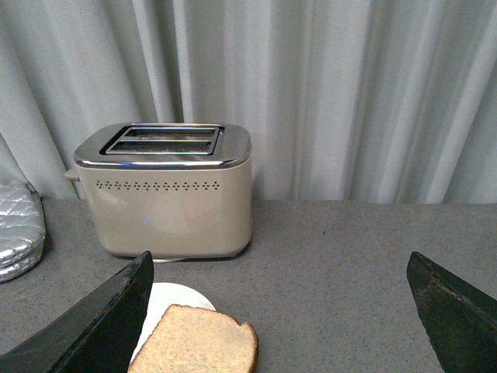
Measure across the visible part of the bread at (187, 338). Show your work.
Physical size ≈ 13.4 cm
Endpoints: (147, 338), (257, 338)
Apparent size = 257 − 147 = 110 px
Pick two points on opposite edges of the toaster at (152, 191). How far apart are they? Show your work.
Physical size ≈ 23.8 cm
Endpoints: (84, 191), (251, 191)
Apparent size = 251 − 84 = 167 px
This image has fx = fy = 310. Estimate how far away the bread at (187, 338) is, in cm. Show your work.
Distance from the camera = focal length × physical size / apparent size = 310 × 13.4 / 110 = 37.8 cm
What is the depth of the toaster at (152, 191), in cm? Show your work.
Distance from the camera = focal length × physical size / apparent size = 310 × 23.8 / 167 = 44.2 cm
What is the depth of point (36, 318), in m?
0.416
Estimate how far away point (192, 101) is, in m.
0.571
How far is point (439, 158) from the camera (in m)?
0.622
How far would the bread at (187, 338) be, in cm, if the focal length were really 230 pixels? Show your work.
Distance from the camera = focal length × physical size / apparent size = 230 × 13.4 / 110 = 28.0 cm
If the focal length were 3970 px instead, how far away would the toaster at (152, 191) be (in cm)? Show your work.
Distance from the camera = focal length × physical size / apparent size = 3970 × 23.8 / 167 = 565.8 cm
